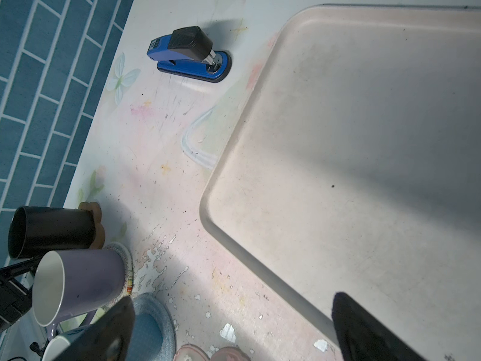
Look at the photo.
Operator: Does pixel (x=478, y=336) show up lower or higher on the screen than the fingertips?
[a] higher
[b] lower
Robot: b
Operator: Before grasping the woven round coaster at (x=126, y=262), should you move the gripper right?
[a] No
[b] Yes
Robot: a
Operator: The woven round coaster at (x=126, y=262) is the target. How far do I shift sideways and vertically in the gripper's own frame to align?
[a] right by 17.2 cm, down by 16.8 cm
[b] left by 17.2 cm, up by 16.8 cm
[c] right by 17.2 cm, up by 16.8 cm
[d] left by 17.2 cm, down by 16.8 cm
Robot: d
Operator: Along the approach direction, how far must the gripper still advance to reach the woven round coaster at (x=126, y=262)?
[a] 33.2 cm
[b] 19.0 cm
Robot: b
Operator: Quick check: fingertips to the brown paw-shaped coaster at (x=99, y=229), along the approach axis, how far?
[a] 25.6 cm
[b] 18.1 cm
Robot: a
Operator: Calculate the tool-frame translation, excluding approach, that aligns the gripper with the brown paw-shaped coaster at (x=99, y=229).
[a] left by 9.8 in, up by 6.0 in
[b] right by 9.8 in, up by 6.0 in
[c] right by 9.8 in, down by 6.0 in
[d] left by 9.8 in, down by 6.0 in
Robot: d
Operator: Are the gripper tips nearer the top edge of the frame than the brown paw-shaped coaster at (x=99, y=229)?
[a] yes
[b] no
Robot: b
